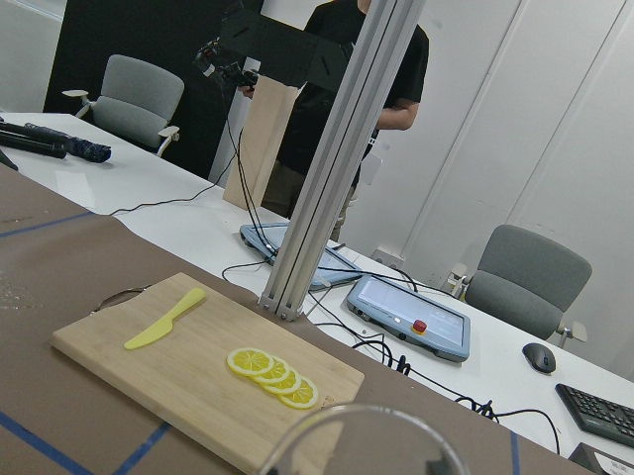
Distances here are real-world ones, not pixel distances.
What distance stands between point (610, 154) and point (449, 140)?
2.513 feet

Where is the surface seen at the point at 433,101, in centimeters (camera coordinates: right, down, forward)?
(60.6, -70.9, 241.0)

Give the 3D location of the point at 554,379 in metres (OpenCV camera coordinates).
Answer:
(0.579, 0.353, 1.121)

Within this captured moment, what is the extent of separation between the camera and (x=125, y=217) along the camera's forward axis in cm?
109.7

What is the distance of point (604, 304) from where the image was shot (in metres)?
2.405

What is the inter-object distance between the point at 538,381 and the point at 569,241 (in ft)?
5.093

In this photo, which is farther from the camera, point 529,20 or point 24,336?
point 529,20

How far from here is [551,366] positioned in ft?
3.722

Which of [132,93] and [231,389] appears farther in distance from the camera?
[132,93]

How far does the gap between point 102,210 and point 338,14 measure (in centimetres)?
108.4

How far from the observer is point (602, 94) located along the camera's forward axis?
217.0 cm

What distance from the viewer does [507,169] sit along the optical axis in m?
2.381

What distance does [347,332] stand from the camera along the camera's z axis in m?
0.971

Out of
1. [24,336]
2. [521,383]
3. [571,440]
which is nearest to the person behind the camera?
[24,336]

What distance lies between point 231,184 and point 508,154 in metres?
1.585

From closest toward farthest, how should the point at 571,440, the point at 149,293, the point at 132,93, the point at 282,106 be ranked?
the point at 149,293
the point at 571,440
the point at 282,106
the point at 132,93

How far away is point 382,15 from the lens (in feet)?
1.913

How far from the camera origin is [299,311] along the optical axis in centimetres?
73.3

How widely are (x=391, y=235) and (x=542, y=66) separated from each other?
1.139m

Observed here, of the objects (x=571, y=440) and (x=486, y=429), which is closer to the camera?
(x=486, y=429)

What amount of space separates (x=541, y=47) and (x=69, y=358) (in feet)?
7.866

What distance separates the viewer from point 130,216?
1.115 meters

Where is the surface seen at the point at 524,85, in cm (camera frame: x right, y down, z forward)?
(101.8, -74.3, 225.8)
